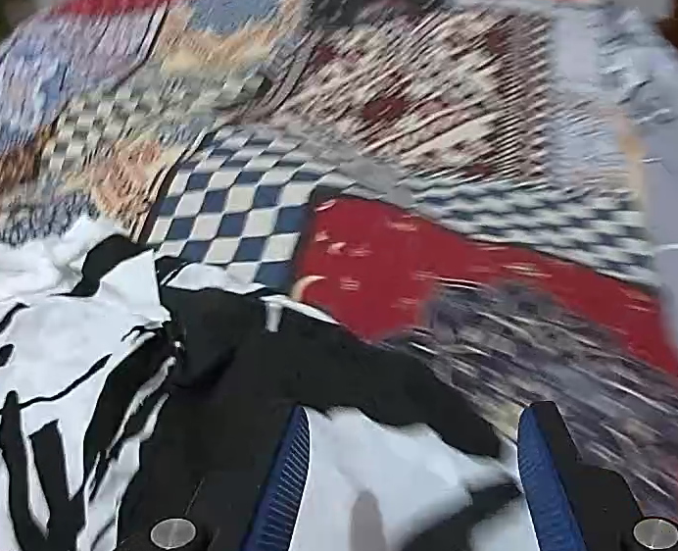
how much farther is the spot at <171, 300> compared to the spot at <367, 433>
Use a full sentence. The difference in camera distance, the spot at <171, 300> minus the spot at <367, 433>, is 2.6 inches.
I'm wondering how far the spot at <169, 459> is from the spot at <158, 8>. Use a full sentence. The segment joining the spot at <158, 8> and the spot at <169, 459> has a length of 23.3 inches.
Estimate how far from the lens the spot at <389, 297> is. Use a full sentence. The image puts the spot at <389, 297> at a depth of 8.9 inches.
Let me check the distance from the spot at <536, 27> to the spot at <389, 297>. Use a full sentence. Taking depth into account, the spot at <536, 27> and the spot at <389, 297> are 14.1 inches apart.
